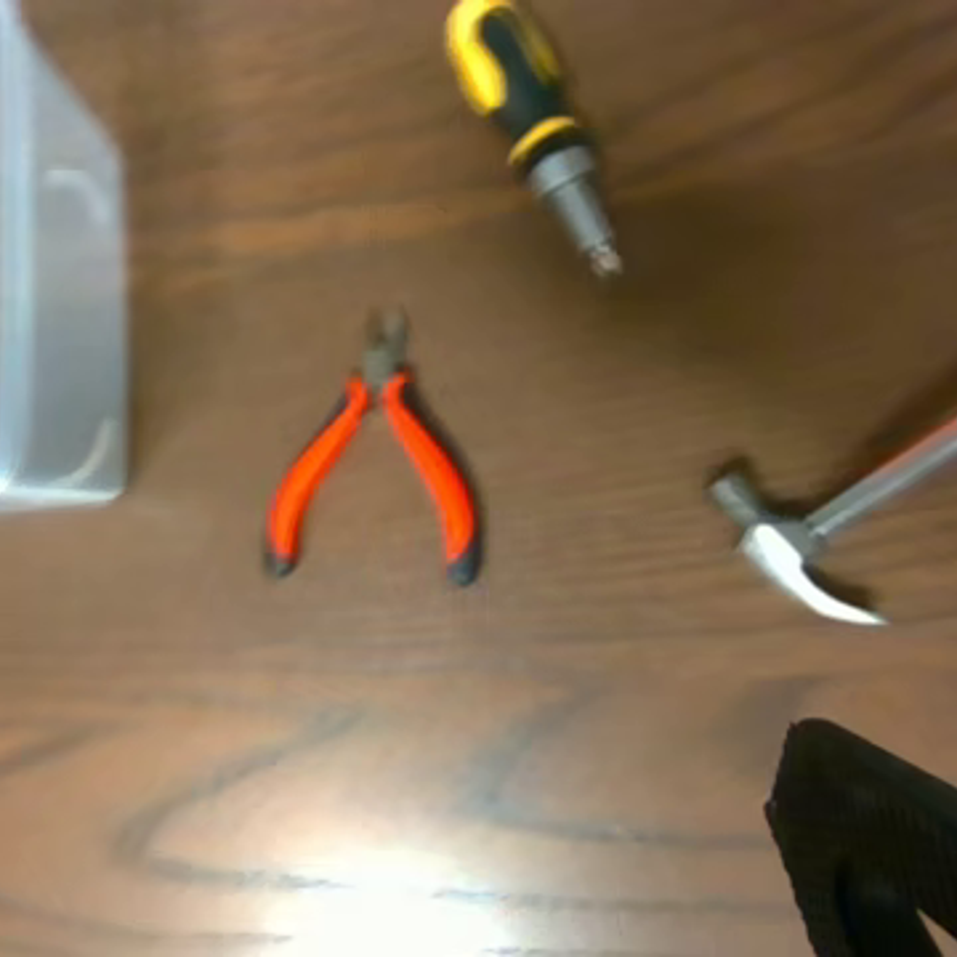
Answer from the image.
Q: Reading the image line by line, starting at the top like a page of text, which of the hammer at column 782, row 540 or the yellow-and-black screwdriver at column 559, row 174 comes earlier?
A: The yellow-and-black screwdriver
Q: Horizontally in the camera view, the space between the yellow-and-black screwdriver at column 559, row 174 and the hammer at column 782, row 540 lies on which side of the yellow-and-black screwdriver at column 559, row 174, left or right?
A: Right
